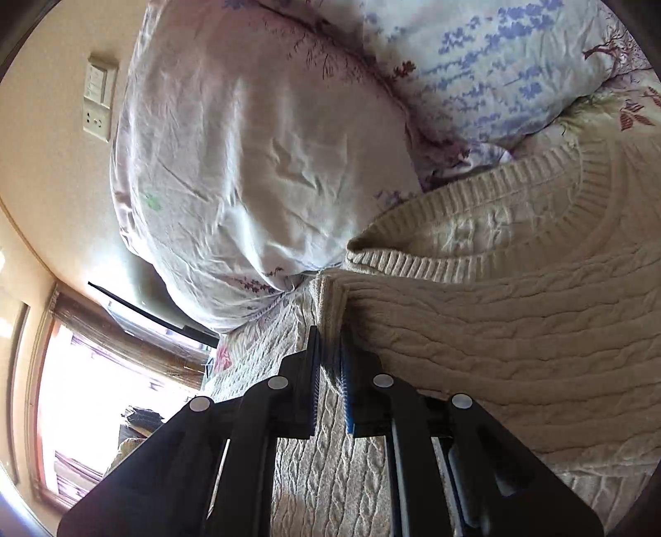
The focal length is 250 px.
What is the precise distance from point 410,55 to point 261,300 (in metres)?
0.316

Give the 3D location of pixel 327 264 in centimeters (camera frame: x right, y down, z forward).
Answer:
(-0.2, -0.3, 23.9)

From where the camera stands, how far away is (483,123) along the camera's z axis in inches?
5.06

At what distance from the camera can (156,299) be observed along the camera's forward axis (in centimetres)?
86.7

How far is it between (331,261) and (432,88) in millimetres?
166

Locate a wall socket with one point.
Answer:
[96,98]

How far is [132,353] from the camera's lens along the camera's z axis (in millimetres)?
1775

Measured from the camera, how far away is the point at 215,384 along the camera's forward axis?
45.0 cm

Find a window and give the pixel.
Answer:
(103,392)

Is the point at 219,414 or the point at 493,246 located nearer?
the point at 219,414

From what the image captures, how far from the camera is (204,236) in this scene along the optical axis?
0.224 m

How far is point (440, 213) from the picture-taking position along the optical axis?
0.170 metres

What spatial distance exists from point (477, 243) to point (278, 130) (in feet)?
0.483

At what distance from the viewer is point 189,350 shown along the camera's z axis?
5.669ft

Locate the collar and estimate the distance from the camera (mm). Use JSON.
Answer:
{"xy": [474, 206], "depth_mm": 150}

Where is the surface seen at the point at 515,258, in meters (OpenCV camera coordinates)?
(0.104, -0.005, 0.115)

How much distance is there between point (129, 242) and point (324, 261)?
15.69 inches

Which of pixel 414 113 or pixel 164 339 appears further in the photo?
pixel 164 339

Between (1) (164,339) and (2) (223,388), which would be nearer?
(2) (223,388)

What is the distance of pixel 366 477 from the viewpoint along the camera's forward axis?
119 mm
